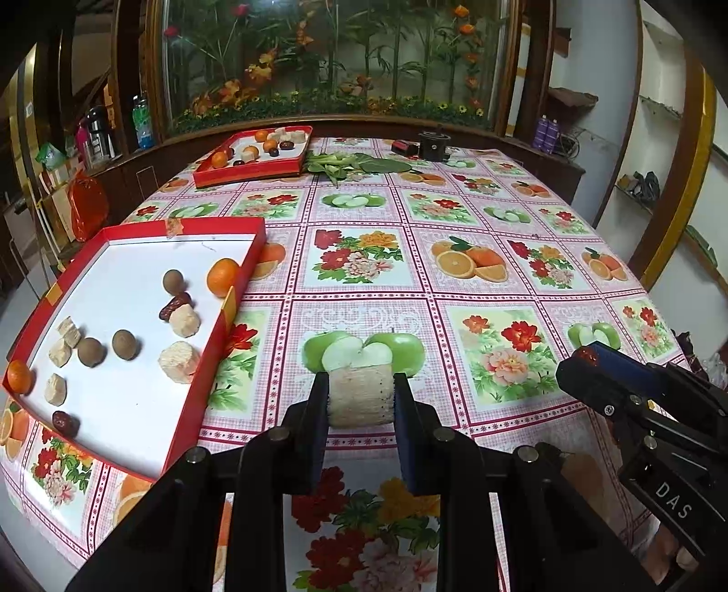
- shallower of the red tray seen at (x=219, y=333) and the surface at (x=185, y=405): surface at (x=185, y=405)
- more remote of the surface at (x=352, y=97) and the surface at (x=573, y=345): surface at (x=352, y=97)
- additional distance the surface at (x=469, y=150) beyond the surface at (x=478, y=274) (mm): 365
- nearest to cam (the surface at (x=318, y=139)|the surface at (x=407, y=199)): surface at (x=407, y=199)
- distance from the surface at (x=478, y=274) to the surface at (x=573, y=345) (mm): 125
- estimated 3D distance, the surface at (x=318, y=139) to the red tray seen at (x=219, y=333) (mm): 614
